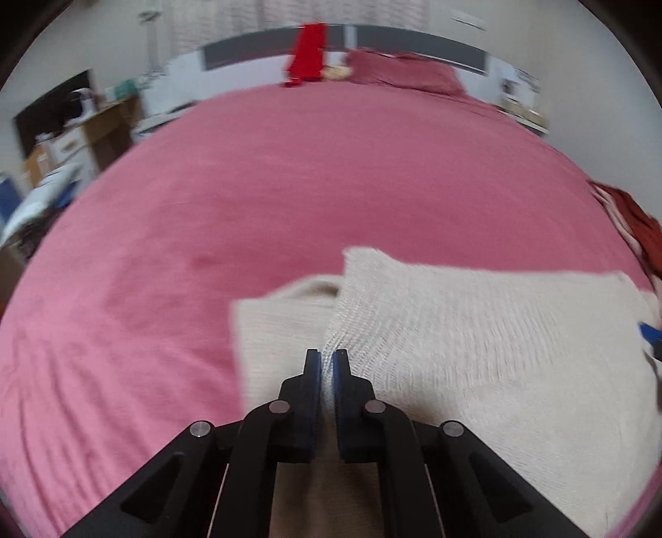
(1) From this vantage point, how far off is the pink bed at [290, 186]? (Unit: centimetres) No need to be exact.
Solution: 25 cm.
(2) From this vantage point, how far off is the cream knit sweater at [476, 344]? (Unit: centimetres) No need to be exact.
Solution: 14 cm.
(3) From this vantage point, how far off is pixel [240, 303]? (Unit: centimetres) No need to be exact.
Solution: 16 cm.
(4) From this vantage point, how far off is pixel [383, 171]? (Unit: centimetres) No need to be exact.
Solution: 27 cm.
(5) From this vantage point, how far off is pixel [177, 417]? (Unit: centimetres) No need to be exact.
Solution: 12 cm.
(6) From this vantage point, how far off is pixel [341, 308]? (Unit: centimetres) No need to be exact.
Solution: 15 cm.
